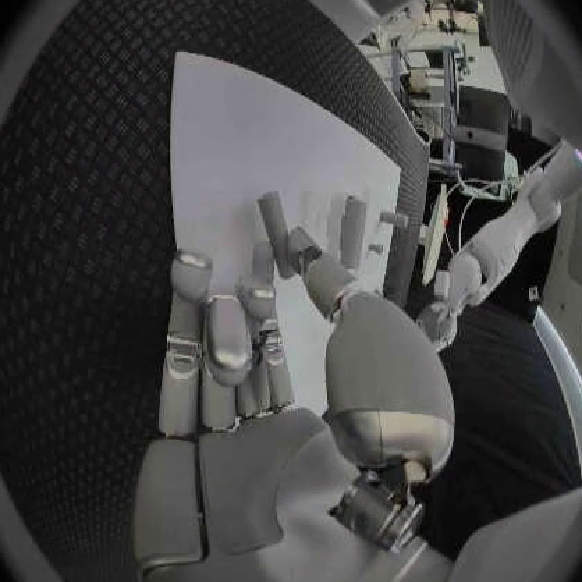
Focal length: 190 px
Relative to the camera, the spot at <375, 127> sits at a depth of 22 centimetres.
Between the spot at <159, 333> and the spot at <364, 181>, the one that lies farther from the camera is the spot at <364, 181>.
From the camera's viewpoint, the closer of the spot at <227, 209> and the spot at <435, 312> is the spot at <227, 209>.
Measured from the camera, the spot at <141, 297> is 9 centimetres away.
